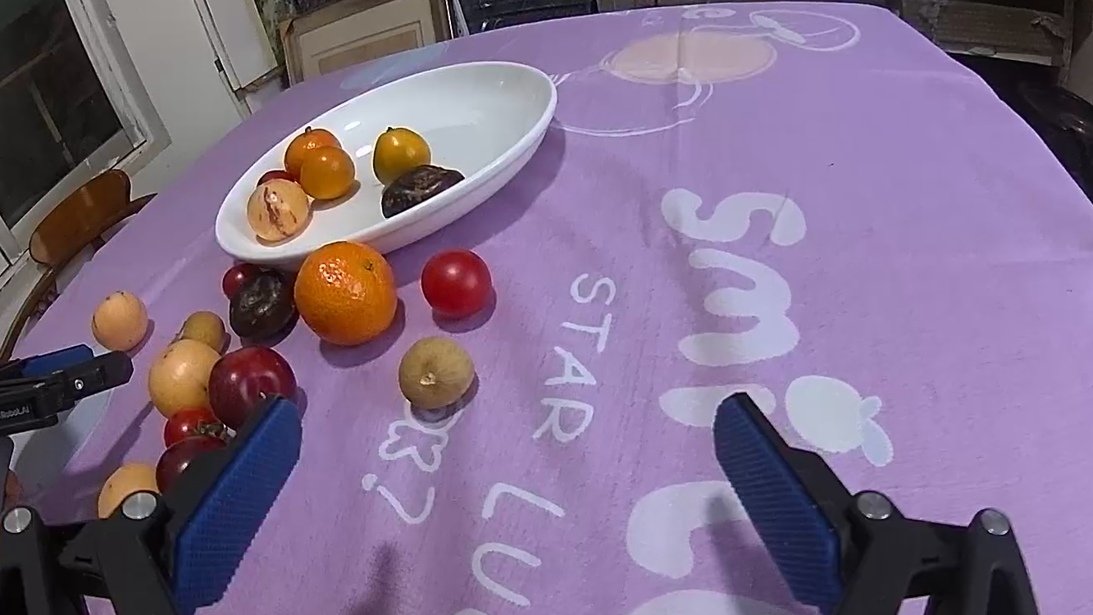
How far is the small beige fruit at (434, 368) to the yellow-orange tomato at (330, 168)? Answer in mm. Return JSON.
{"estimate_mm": 201}
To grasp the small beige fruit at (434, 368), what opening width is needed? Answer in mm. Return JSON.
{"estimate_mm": 29}
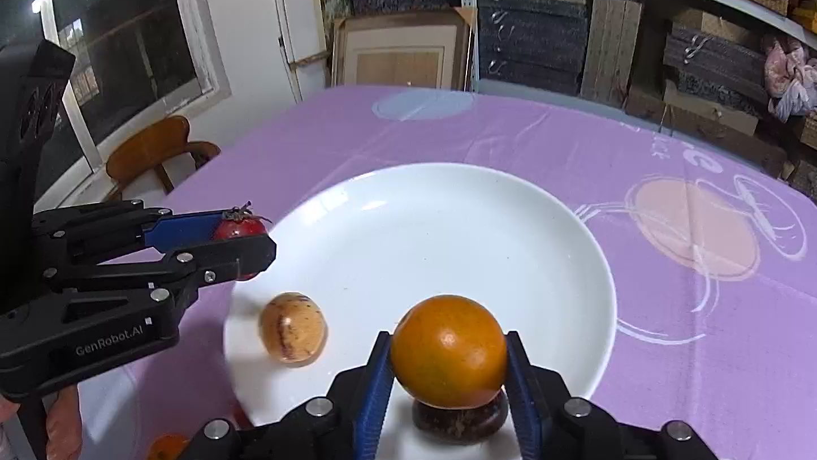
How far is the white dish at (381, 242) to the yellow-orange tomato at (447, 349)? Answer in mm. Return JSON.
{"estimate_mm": 194}
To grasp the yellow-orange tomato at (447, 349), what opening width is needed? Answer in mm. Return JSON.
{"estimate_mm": 37}
